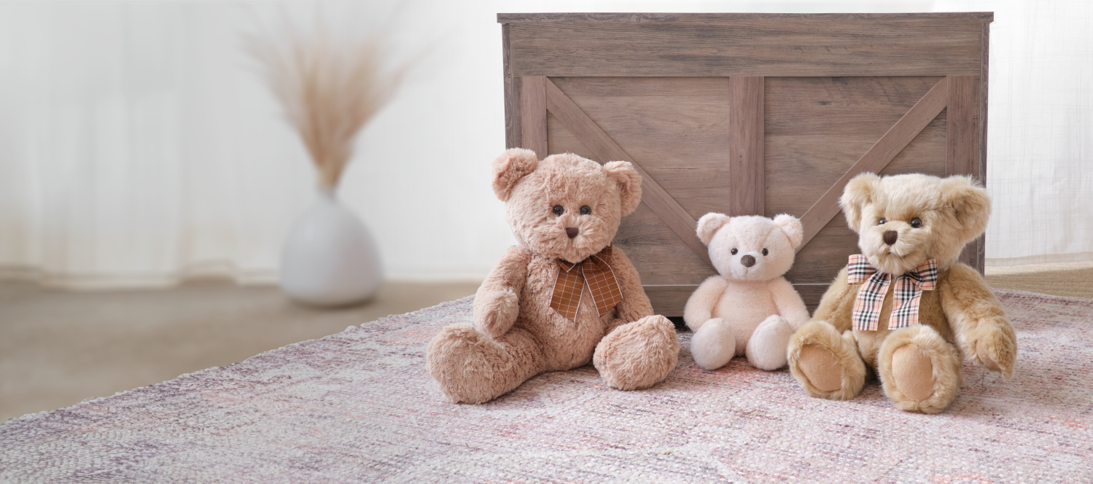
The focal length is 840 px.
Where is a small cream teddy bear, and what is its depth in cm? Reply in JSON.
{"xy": [746, 291], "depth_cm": 128.3}
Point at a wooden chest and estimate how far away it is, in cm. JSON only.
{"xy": [747, 118], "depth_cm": 139.0}
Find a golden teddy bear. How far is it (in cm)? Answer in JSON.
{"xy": [906, 297], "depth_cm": 109.8}
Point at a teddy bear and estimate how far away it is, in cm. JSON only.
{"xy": [556, 286], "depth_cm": 117.9}
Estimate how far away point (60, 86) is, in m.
0.337
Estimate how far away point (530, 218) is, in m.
1.168
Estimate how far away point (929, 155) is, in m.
1.413
